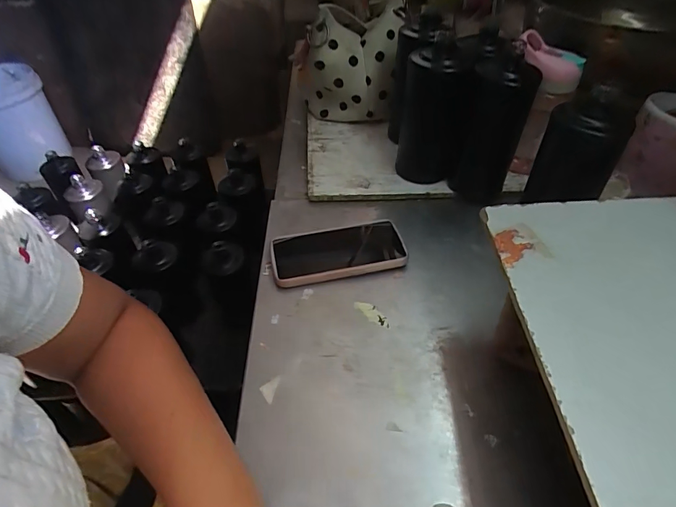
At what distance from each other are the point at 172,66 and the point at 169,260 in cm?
100.1

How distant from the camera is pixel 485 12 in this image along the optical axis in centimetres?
92.8

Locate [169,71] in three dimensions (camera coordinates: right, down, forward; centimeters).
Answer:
(-59.0, -63.7, 146.2)

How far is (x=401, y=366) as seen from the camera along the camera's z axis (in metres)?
0.422

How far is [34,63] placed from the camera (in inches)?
58.70

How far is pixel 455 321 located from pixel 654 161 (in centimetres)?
33.1

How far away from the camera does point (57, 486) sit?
20.9cm

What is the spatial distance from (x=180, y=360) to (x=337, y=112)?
500 millimetres

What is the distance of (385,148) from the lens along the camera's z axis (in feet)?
2.234

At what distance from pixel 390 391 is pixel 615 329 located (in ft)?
0.644

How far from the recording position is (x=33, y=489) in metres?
0.196

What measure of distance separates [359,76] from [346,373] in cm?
45.7

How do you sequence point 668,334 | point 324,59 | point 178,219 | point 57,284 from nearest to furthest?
point 57,284
point 668,334
point 324,59
point 178,219

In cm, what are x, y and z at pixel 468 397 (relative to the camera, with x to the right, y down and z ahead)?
(12.4, 13.6, 39.6)

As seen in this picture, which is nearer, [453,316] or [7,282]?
[7,282]

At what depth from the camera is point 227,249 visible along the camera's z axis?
72.0cm

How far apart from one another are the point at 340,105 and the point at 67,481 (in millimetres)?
621

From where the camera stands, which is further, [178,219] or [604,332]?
[178,219]

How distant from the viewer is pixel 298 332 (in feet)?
1.471

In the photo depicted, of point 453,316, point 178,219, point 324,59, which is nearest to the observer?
point 453,316

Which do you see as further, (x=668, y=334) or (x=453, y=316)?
(x=453, y=316)

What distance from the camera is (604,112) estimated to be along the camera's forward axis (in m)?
0.422

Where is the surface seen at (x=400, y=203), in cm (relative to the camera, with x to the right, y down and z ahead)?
(9.0, -7.2, 60.0)
